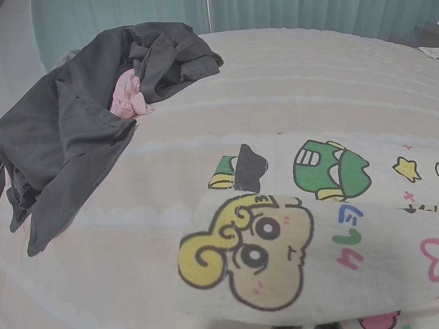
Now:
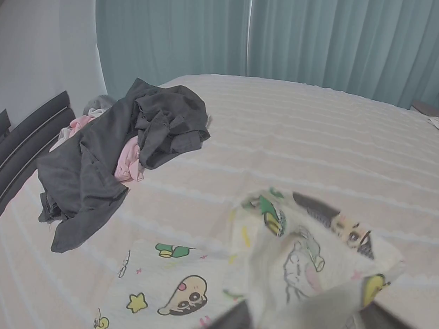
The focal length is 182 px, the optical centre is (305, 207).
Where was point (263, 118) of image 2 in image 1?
[270, 47]
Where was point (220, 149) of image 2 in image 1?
[246, 68]
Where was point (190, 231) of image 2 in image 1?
[277, 129]
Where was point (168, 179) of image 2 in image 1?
[195, 98]
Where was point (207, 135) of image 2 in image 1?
[221, 62]
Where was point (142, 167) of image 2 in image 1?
[148, 100]
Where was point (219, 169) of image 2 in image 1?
[263, 79]
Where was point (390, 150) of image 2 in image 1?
[408, 68]
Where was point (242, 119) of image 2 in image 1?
[248, 50]
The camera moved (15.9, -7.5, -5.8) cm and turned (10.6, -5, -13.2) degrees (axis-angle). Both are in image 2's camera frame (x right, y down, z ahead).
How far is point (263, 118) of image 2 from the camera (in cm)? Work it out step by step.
Match in image 1: (270, 47)
Lens distortion: too large to triangulate
Depth by eye ≈ 49.7 cm
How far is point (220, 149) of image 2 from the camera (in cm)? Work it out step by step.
Match in image 1: (246, 68)
Lens distortion: too large to triangulate
Depth by eye ≈ 36.2 cm
